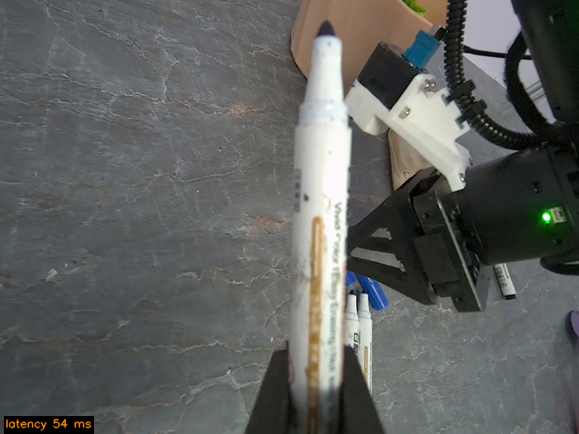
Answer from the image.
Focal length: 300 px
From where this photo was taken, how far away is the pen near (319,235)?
About 6.6 cm.
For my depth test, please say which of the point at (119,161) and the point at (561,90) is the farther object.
The point at (119,161).
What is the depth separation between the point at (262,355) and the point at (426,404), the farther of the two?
About 5.3 cm.
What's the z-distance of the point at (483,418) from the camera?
About 28.8 cm.
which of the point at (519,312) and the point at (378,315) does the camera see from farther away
The point at (519,312).
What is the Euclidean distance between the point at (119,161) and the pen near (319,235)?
About 18.5 cm.
